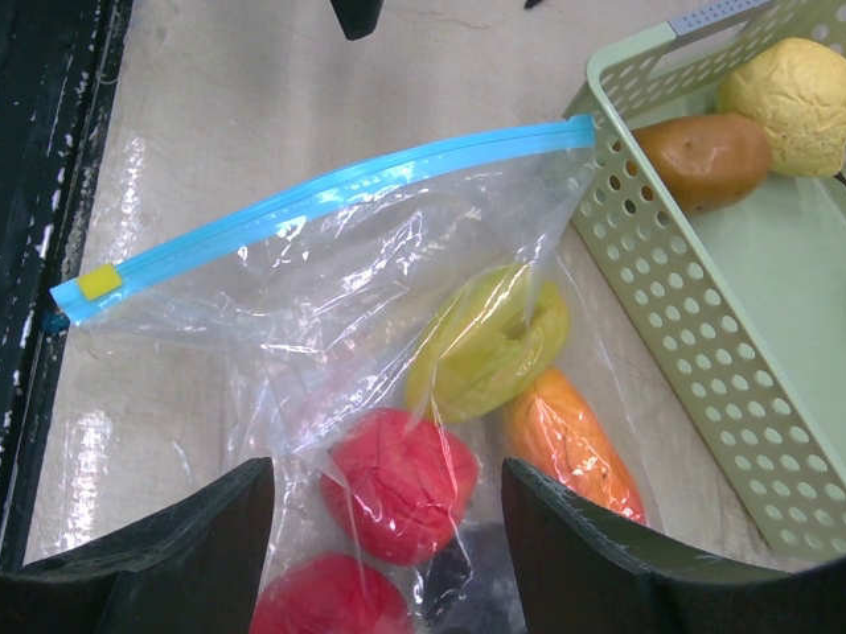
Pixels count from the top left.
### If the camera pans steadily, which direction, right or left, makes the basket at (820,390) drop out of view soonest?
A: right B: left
B: left

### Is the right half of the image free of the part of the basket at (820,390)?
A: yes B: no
B: no

